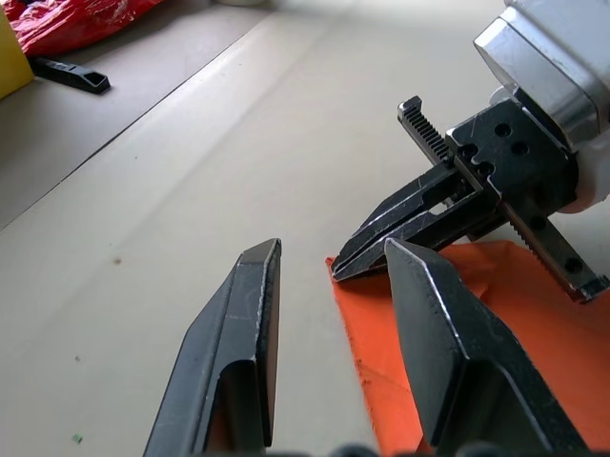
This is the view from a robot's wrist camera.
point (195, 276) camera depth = 18 centimeters
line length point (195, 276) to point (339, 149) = 12 centimeters
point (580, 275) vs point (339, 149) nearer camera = point (580, 275)
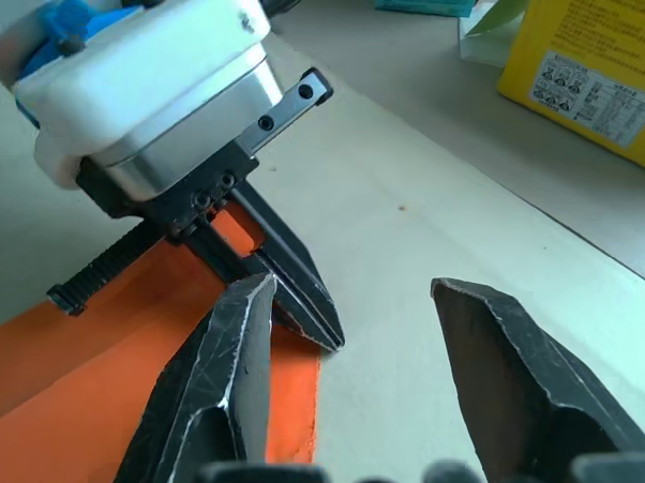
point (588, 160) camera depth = 25 centimeters
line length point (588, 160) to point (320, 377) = 21 centimeters
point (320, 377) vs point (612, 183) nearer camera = point (320, 377)
